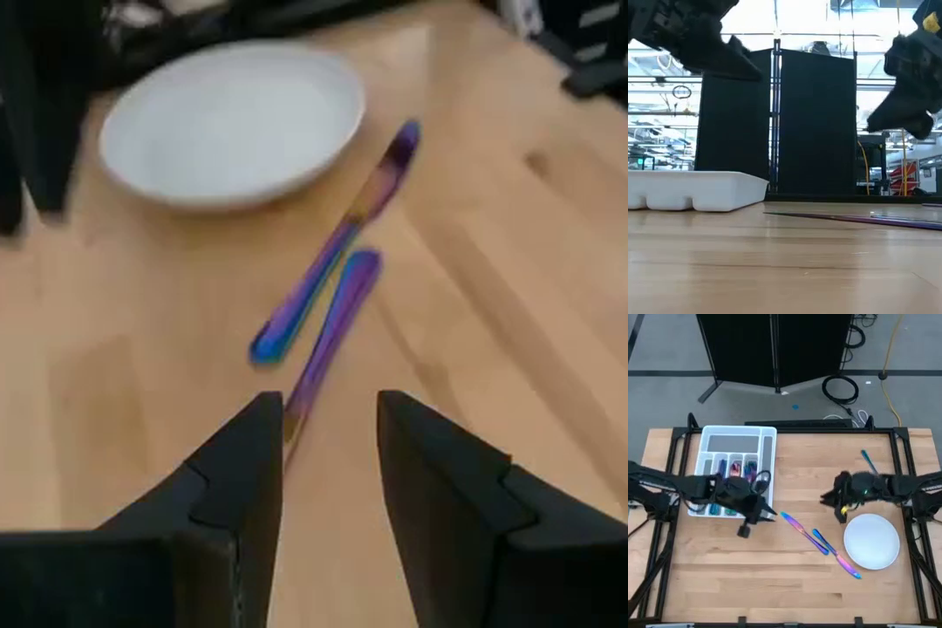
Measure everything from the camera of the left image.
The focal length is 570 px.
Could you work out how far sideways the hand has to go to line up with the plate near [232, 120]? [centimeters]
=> 5.5 cm left, more or less.
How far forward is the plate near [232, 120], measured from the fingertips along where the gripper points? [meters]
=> Something like 0.370 m.
